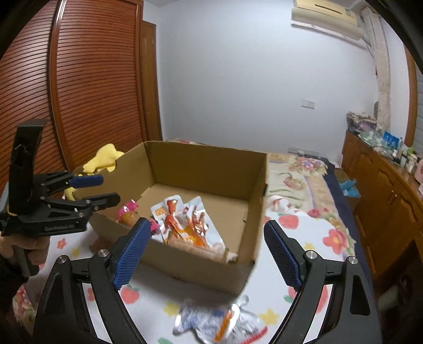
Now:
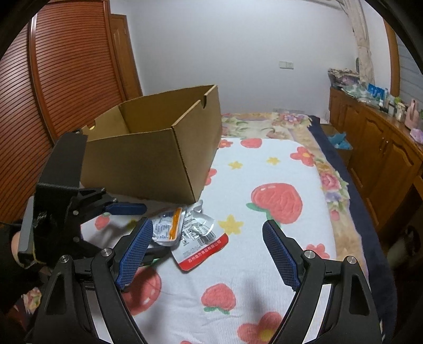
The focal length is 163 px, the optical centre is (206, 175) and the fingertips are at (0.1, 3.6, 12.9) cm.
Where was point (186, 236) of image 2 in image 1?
[234, 333]
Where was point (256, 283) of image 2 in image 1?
out of view
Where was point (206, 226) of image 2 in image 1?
[251, 322]
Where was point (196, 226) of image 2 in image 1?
[243, 324]
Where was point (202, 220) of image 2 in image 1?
[248, 316]
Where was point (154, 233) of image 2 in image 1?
[200, 329]
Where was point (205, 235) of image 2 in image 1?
[250, 330]
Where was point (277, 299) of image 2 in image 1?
out of view
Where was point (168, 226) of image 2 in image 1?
[216, 327]
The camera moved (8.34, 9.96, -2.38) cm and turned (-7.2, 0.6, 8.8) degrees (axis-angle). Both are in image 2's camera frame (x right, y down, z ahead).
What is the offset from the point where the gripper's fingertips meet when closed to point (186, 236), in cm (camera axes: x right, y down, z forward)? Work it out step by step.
Same point in image 1: (234, 333)
Lens distortion: too large to triangulate
Estimated depth: about 17.4 cm
Right of the camera: about -2.3 cm
Down from the camera: about 6.9 cm
Offset = (right, down, depth) - fingertips = (-2.3, 6.9, 17.4) - (0.1, 3.6, 12.9) = (-2.4, 3.3, 4.5) cm
Would closing now pinch that exact spot? no
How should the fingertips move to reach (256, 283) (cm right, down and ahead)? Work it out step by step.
Same point in image 1: out of view, so can't triangulate
Estimated depth: about 13.5 cm
Right of the camera: about 5.1 cm
Down from the camera: about 11.1 cm
Offset = (right, down, depth) - fingertips = (5.1, 11.1, 13.5) - (0.1, 3.6, 12.9) = (5.0, 7.5, 0.6) cm
Would closing now pinch that exact spot? no
